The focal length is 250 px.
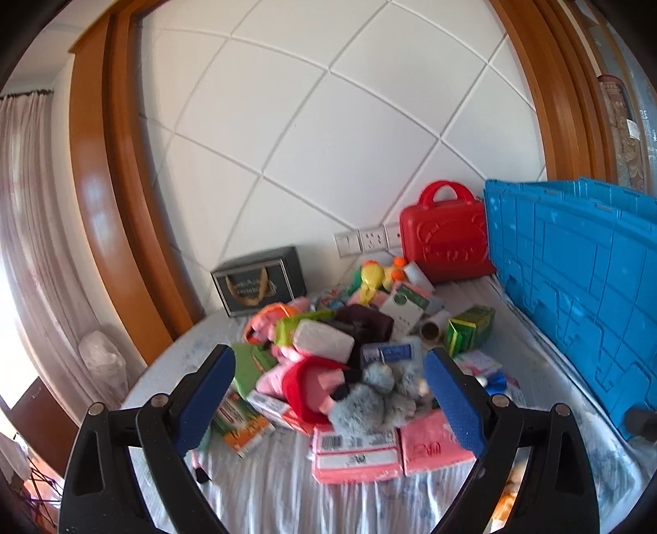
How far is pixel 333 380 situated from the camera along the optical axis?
12.84 inches

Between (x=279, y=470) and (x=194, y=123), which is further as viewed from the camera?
(x=194, y=123)

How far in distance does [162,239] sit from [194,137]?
1.301 feet

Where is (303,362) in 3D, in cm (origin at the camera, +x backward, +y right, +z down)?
(-34.3, -3.5, 11.6)

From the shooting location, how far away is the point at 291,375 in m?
0.349

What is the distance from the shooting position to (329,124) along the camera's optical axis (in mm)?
680

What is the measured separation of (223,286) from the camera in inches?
31.45

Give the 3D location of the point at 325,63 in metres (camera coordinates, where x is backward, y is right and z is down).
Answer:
(-0.590, -0.011, -0.686)

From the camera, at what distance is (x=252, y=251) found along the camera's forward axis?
0.868 meters

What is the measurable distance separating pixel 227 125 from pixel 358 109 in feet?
1.430

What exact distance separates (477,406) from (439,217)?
0.647m

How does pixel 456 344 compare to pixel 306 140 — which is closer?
pixel 456 344

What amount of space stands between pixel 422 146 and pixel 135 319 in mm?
1331

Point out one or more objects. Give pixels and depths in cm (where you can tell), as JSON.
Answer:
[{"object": "dark grey gift box", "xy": [261, 279], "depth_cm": 76.9}, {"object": "blue plastic crate lid", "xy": [575, 288]}, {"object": "pale blue wrinkled sheet", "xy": [267, 493], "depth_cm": 26.3}, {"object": "white padded wall", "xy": [329, 123], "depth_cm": 67.9}, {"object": "handle", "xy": [428, 196], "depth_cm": 64.4}, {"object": "grey fluffy plush toy", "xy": [370, 403], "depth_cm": 28.4}]

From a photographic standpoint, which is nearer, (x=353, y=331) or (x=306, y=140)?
(x=353, y=331)

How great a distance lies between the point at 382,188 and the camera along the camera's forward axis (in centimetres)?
75.1

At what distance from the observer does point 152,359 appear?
96.9 centimetres

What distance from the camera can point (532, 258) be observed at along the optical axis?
1.130 ft
